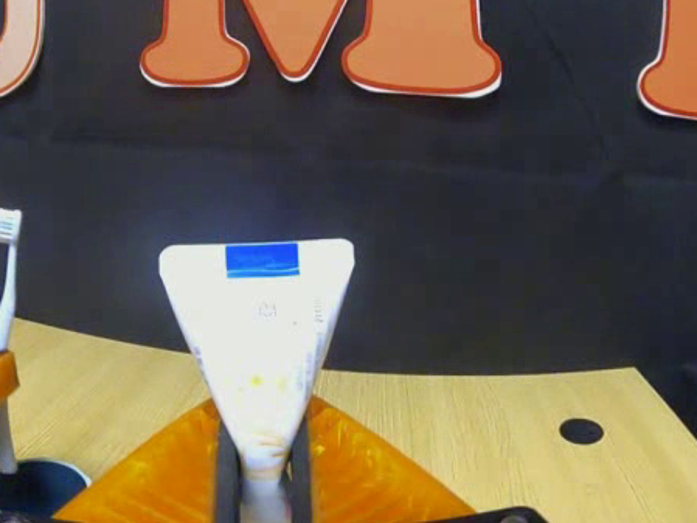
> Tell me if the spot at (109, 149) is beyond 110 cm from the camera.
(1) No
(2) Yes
1
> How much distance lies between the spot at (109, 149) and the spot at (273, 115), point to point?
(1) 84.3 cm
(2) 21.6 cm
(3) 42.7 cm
2
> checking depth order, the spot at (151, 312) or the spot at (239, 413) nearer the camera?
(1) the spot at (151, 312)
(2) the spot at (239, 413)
2
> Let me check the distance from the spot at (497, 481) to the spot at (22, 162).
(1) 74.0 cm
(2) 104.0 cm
1
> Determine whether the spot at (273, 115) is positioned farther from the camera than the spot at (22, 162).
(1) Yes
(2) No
2
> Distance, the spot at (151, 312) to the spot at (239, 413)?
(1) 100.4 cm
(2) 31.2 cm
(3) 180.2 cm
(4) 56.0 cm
4
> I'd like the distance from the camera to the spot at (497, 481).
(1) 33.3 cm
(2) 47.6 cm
2
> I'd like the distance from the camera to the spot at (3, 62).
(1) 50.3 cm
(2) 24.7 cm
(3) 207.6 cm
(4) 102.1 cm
1
